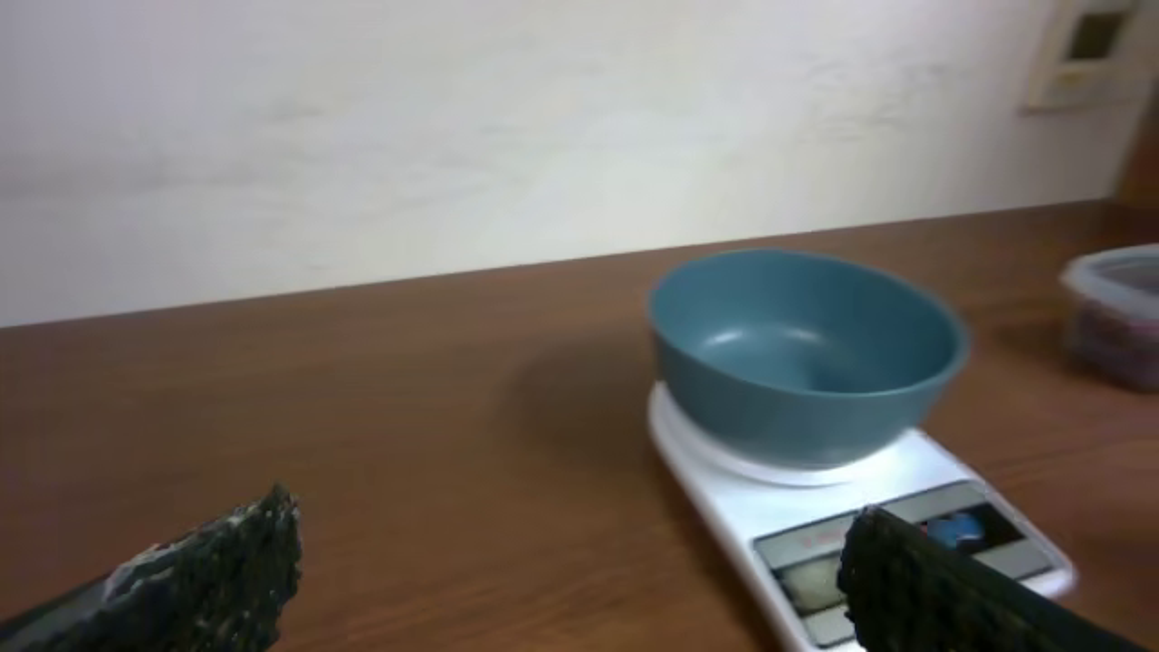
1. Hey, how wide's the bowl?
14 centimetres
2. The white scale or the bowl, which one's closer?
the white scale
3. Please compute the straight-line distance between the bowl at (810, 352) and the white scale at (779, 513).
13 centimetres
